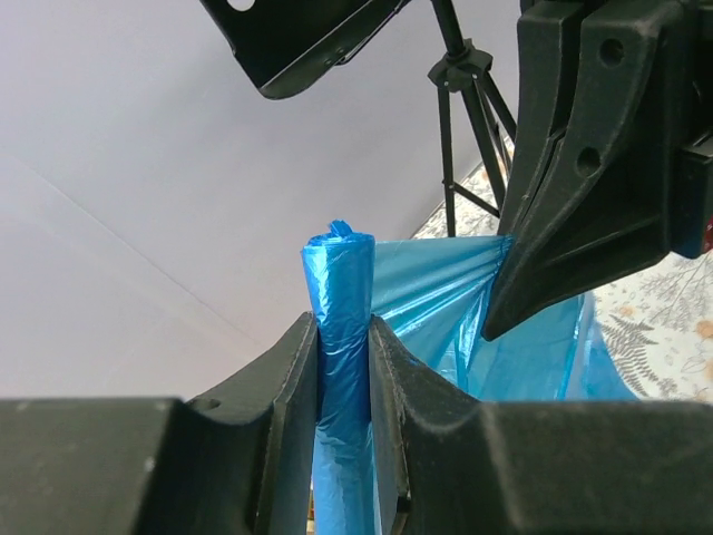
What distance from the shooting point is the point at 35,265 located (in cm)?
49.1

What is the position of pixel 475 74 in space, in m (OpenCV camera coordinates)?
(0.134, -0.207, 0.455)

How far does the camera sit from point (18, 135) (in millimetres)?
435

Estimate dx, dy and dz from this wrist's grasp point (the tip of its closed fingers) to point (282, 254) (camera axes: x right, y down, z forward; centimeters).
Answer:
(-9.8, -4.4, 52.0)

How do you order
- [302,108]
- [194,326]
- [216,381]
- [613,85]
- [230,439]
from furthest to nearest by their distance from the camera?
[216,381] > [194,326] > [302,108] > [613,85] > [230,439]

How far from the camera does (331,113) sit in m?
0.614

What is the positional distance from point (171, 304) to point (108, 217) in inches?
5.79

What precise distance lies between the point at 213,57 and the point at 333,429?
0.500 m

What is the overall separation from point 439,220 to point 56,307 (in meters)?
0.591

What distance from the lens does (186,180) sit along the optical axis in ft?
1.787

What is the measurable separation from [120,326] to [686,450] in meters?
0.638

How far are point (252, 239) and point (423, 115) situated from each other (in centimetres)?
34.0

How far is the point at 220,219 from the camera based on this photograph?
59.1cm

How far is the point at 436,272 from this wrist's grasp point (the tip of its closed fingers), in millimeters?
41

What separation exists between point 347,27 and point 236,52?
8.9 centimetres

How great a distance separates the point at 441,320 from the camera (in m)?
0.170

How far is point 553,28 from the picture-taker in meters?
0.138

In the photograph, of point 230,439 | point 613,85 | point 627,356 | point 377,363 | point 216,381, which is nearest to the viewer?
point 230,439

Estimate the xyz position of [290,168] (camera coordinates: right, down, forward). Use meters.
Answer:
(-0.081, -0.145, 0.616)

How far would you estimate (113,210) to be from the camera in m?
0.512

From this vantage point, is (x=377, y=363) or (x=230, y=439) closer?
(x=230, y=439)

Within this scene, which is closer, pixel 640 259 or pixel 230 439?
pixel 230 439

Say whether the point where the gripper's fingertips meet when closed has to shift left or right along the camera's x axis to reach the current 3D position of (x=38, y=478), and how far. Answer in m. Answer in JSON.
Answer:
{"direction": "left", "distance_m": 0.020}

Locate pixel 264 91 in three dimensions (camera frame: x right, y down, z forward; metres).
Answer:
(-0.066, -0.142, 0.344)

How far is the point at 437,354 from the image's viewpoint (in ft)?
0.568

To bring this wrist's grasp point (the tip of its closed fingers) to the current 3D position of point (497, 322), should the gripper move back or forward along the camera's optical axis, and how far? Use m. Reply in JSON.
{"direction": "forward", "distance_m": 0.029}

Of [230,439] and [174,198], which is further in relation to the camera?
[174,198]
